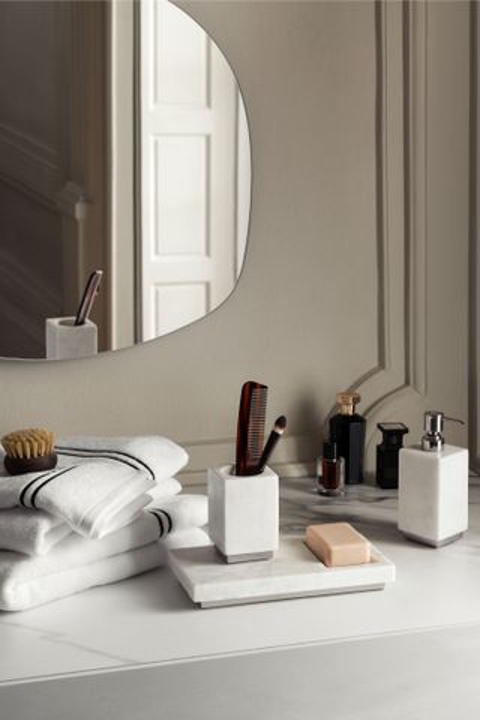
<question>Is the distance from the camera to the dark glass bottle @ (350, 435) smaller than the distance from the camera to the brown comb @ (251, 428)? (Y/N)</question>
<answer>N</answer>
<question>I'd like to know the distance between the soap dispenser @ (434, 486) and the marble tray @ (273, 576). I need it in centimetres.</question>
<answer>28.1 cm</answer>
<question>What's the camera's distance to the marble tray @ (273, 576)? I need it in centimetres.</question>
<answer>204.4 cm</answer>
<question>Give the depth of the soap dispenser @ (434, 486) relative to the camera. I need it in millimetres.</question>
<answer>2209 mm</answer>
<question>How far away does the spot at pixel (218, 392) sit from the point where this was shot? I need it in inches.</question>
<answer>100.7 in</answer>
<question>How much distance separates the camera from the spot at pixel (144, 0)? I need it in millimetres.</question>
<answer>2405 mm</answer>
